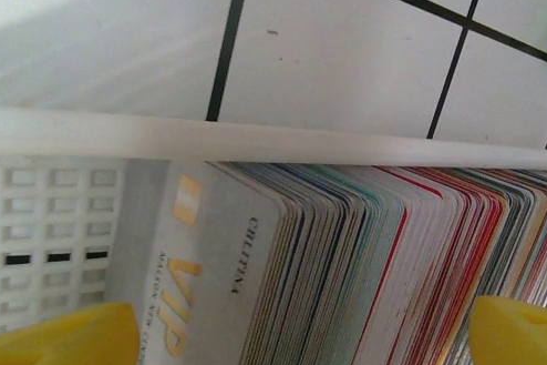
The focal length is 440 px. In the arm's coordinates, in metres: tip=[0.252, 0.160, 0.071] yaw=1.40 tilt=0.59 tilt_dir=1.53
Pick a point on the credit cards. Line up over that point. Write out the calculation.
Credit cards: pixel (379, 300)
Going straight down, the gripper lands at: (295, 316)
Offset right in the image ≈ 0.025 m
Offset up in the image ≈ -0.007 m, after correcting for the viewing angle (in raw pixels, the point is above the landing spot)
Image right, in the arm's axes = (cos(yaw), sin(yaw)) = (cos(1.40), sin(1.40)) = (0.170, 0.985)
Image up, in the arm's axes = (-sin(yaw), cos(yaw)) = (-0.985, 0.170)
Move = offset right × image right + offset up × image up = 0.025 × (0.170, 0.985) + (-0.007) × (-0.985, 0.170) = (0.011, 0.023) m
New position = tip + move = (0.252, 0.160) + (0.011, 0.023) = (0.263, 0.183) m
Length of the move = √(0.011² + 0.023²) = 0.025 m
Lined up to begin with (within 0.02 m)? 0.025 ≥ 0.02, so no
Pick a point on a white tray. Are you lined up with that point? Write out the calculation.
White tray: pixel (26, 210)
Going straight down, the gripper lands at: (295, 316)
Offset right in the image ≈ -0.044 m
Offset up in the image ≈ 0.015 m
Image right, in the arm's axes = (cos(yaw), sin(yaw)) = (cos(1.40), sin(1.40)) = (0.170, 0.985)
Image up, in the arm's axes = (-sin(yaw), cos(yaw)) = (-0.985, 0.170)
Move = offset right × image right + offset up × image up = -0.044 × (0.170, 0.985) + 0.015 × (-0.985, 0.170) = (-0.022, -0.041) m
New position = tip + move = (0.252, 0.160) + (-0.022, -0.041) = (0.230, 0.119) m
Length of the move = √((-0.022)² + (-0.041)²) = 0.047 m
Lined up (within 0.02 m)? 0.047 ≥ 0.02, so no
